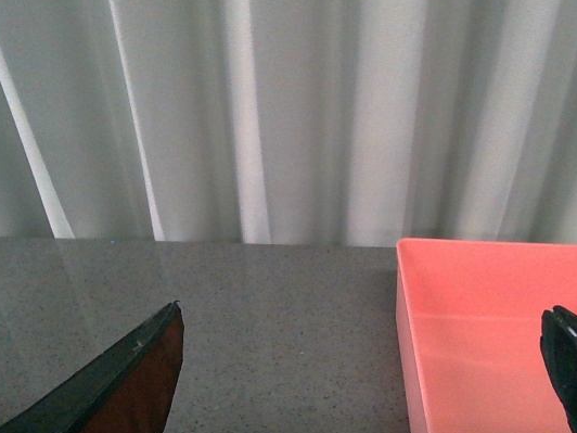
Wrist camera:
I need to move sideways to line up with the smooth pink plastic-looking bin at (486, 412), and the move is 15 centimetres to the right.
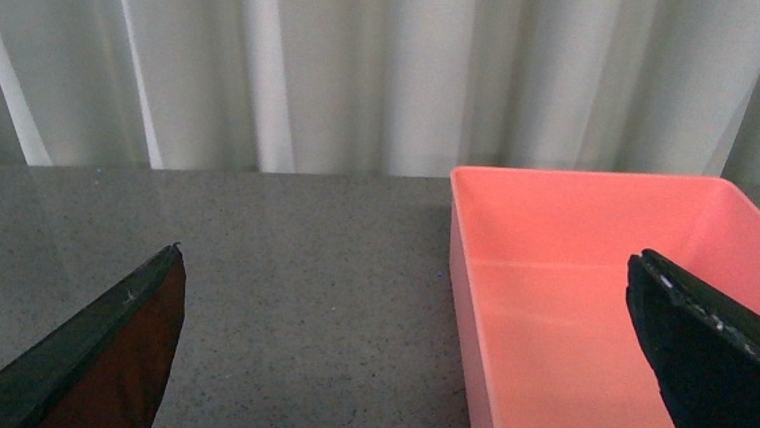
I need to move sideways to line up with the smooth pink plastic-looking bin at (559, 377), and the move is 15 centimetres to the right.
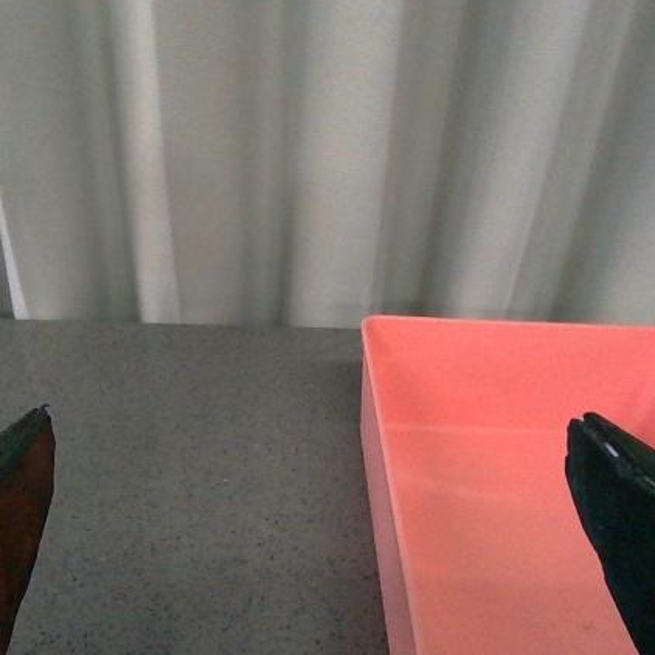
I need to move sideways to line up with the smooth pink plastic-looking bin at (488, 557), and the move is 15 centimetres to the right.
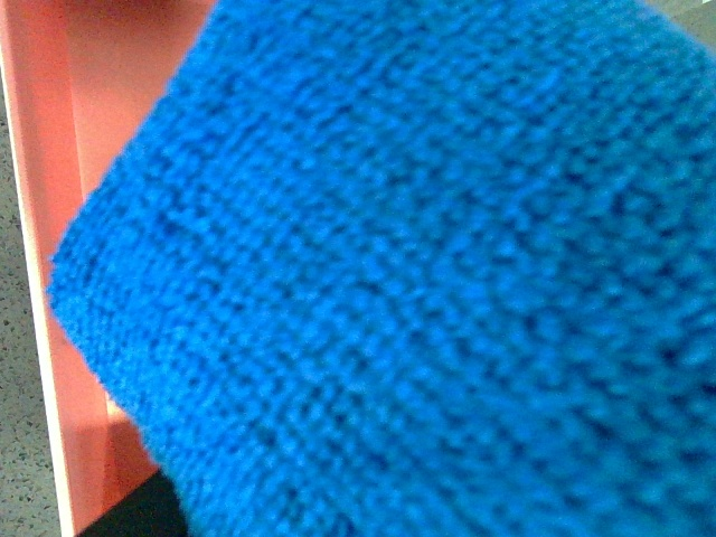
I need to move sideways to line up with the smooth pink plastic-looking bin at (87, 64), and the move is 15 centimetres to the left.
